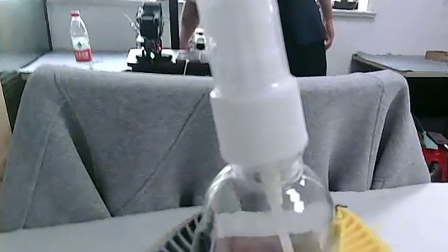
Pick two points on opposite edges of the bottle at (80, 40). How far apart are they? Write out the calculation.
Real span ≈ 16.5 cm
Endpoints: (74, 10), (85, 62)
Span in the image = sqrt((85 - 74)^2 + (62 - 10)^2) = 53 px
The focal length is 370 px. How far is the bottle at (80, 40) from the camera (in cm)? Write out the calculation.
Distance = focal length * real span / span in the image = 370 * 16.5 / 53 = 115.2 cm
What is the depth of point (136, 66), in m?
0.990
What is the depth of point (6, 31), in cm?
119.4
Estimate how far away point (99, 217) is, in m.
0.476
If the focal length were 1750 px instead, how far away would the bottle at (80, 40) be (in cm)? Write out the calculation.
Distance = focal length * real span / span in the image = 1750 * 16.5 / 53 = 544.8 cm
